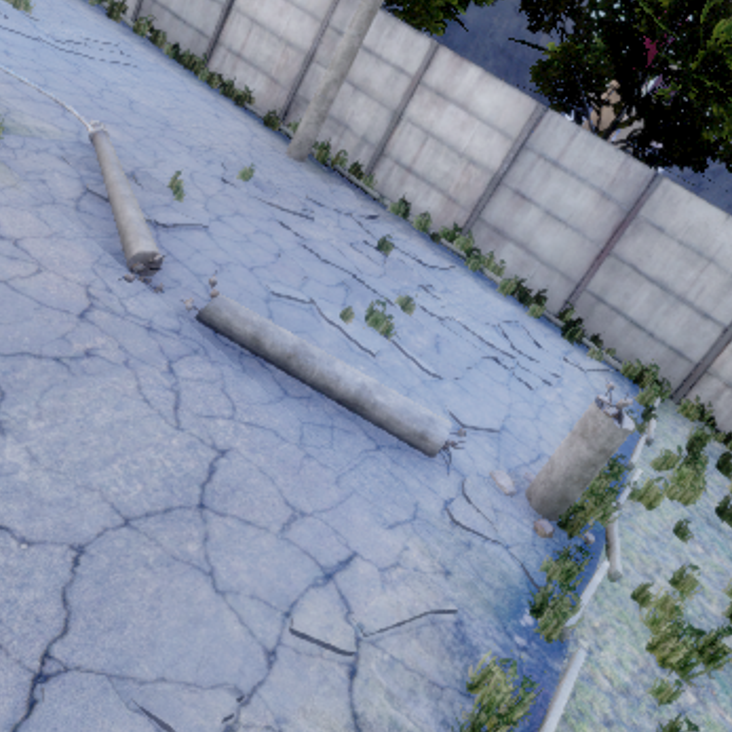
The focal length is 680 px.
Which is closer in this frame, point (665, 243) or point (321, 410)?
point (321, 410)

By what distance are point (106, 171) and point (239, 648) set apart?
6.76m

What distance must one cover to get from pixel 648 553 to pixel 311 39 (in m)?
13.9

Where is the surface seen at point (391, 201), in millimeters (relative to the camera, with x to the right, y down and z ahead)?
(644, -4066, 16102)

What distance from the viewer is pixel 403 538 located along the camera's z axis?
245 inches

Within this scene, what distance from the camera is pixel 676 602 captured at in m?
7.13

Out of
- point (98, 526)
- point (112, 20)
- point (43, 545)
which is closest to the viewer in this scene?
point (43, 545)

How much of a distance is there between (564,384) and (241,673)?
8457 mm

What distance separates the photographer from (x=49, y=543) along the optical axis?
450 cm

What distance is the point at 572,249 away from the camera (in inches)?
569

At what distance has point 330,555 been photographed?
221 inches

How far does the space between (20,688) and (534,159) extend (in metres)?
13.6

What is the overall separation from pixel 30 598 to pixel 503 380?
753 cm

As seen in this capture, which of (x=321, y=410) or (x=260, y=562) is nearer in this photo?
(x=260, y=562)

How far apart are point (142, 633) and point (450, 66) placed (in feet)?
45.2

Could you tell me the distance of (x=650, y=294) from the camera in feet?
45.3

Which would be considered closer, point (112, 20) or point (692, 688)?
point (692, 688)

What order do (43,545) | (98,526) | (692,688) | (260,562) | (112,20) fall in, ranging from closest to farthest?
(43,545) < (98,526) < (260,562) < (692,688) < (112,20)

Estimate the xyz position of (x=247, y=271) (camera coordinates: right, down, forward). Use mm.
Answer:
(-1582, -1326, 9130)

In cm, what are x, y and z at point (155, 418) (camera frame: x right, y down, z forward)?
(-178, 41, 590)

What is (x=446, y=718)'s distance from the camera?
4.92m

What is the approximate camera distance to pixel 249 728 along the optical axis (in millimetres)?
4194

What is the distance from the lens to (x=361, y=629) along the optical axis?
5.15 m
